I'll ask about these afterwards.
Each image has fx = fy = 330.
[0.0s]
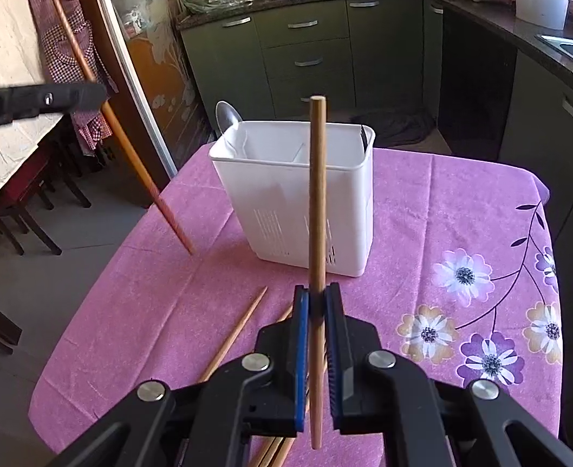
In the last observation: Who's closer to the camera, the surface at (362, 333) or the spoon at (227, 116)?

surface at (362, 333)

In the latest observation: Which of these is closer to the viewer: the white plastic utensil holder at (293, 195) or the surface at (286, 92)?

white plastic utensil holder at (293, 195)

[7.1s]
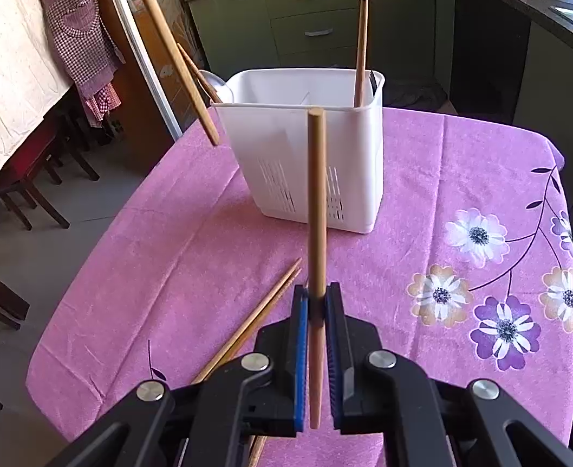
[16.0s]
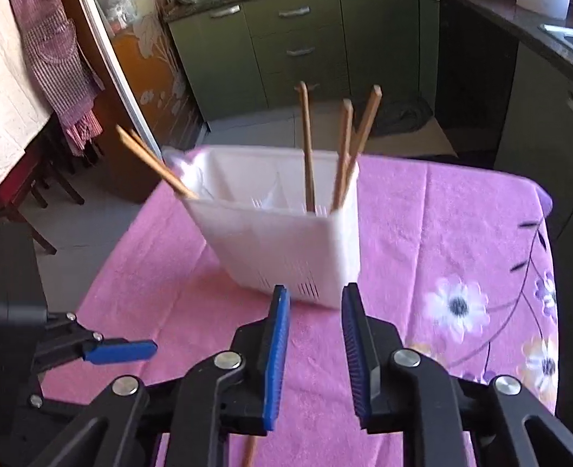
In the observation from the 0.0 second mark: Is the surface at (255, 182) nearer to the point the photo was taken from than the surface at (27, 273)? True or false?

True.

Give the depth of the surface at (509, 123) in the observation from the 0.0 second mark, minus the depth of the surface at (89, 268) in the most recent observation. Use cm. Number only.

-61.8

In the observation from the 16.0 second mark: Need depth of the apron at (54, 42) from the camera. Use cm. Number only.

85.4

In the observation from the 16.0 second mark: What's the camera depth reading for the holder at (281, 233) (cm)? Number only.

24.6

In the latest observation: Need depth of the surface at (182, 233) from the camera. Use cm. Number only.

45.7

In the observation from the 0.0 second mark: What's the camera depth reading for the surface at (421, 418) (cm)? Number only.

5.8

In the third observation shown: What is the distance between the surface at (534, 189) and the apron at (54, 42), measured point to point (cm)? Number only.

145.2

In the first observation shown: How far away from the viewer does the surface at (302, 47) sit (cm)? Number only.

153.0

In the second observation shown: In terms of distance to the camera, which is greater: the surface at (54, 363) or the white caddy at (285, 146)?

surface at (54, 363)

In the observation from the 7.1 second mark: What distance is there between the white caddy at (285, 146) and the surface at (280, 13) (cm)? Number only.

154.7

